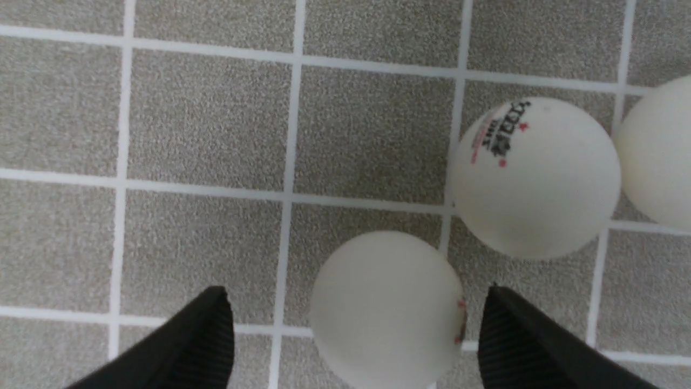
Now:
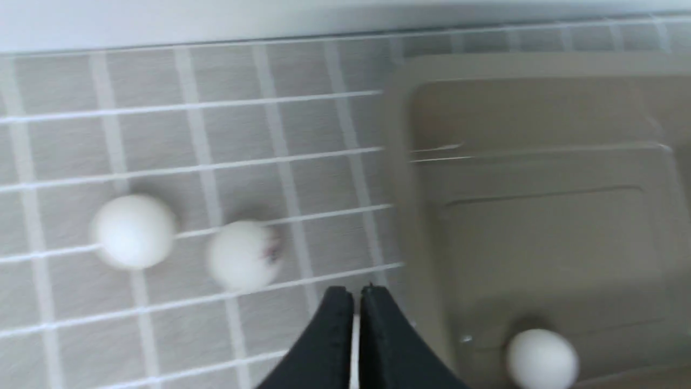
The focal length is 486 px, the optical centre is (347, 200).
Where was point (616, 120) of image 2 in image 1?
out of view
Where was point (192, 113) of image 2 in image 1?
out of view
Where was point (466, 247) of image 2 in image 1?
out of view
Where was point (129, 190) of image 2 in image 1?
out of view
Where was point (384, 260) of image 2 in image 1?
out of view
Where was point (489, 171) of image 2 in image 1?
out of view
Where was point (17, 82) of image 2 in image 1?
out of view
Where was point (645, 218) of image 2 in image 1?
out of view
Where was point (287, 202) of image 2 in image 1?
out of view
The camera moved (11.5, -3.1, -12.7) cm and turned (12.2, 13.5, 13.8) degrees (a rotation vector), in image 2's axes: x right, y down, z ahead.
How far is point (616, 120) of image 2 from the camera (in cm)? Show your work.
In image 1: out of view, so can't triangulate
Estimated depth ≈ 34.1 cm
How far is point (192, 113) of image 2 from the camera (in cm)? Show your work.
In image 1: out of view, so can't triangulate
Estimated depth ≈ 29.5 cm
